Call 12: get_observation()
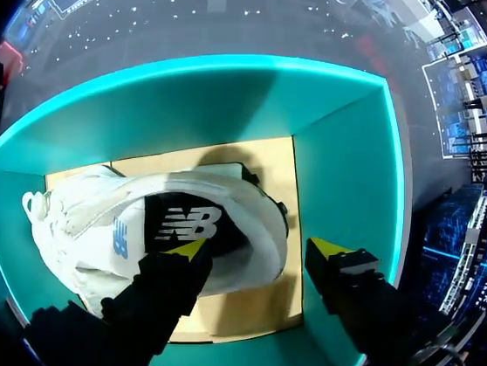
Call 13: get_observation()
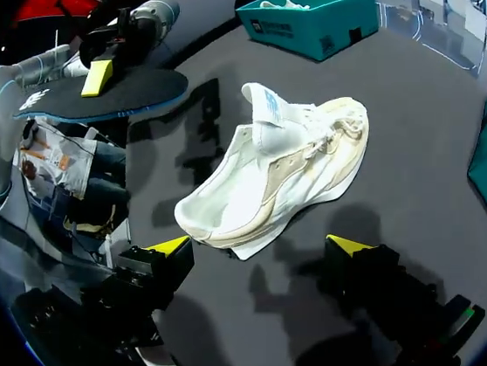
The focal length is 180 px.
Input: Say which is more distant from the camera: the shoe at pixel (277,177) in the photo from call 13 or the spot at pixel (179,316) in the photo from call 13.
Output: spot at pixel (179,316) in the photo from call 13
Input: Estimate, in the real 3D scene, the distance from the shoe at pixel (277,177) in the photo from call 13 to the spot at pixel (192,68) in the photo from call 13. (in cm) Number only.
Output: 69.4
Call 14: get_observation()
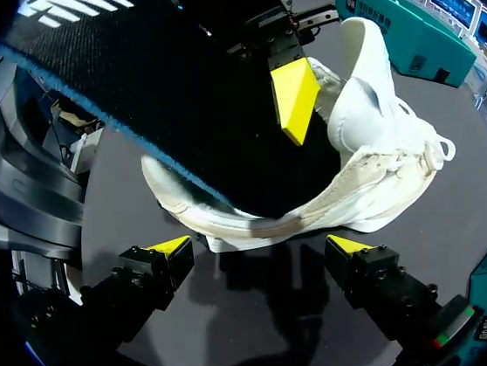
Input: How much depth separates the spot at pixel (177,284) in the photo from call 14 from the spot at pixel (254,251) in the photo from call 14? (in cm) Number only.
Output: 8.5
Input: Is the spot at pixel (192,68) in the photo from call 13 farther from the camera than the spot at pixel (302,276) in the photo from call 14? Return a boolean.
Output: True
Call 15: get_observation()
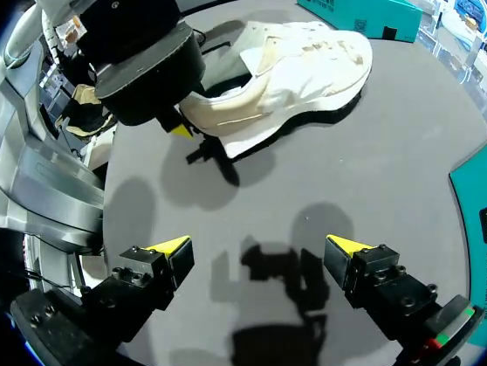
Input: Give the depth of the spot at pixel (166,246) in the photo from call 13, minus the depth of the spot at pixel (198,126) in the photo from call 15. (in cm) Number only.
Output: -11.1
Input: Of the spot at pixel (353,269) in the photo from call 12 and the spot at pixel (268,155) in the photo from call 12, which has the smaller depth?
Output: spot at pixel (353,269) in the photo from call 12
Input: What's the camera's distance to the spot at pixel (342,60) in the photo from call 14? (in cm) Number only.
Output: 24.8
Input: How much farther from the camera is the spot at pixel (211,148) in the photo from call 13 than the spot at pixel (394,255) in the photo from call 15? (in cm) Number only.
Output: 31.2
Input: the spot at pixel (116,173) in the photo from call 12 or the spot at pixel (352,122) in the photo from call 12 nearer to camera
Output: spot at pixel (352,122) in the photo from call 12
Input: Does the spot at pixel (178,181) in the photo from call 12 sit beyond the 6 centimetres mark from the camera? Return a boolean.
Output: True
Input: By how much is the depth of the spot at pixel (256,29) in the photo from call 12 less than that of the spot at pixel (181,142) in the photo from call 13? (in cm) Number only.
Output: 23.2
